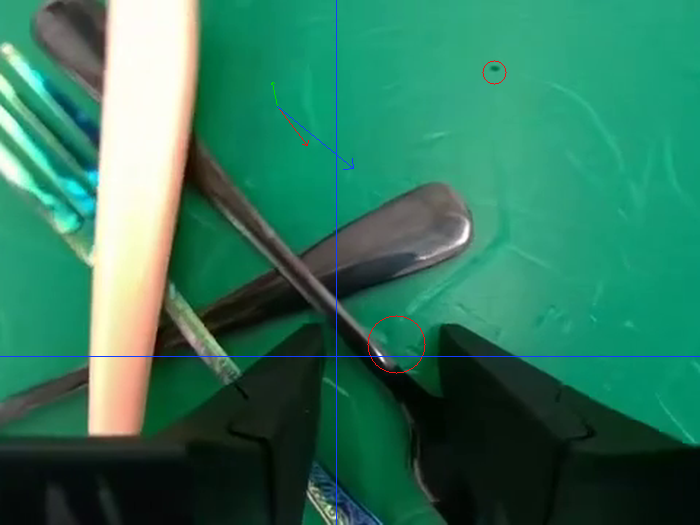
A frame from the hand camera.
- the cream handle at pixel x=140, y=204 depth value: 8.2 cm
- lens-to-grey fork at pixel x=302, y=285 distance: 9.8 cm
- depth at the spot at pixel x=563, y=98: 10.5 cm
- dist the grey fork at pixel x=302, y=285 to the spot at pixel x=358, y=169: 2.8 cm
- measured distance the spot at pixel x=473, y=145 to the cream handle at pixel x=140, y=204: 6.9 cm
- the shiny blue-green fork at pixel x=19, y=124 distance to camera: 9.9 cm
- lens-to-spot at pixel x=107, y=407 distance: 8.6 cm
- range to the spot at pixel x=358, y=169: 10.3 cm
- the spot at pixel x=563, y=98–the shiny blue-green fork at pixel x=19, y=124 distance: 11.9 cm
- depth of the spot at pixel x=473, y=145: 10.4 cm
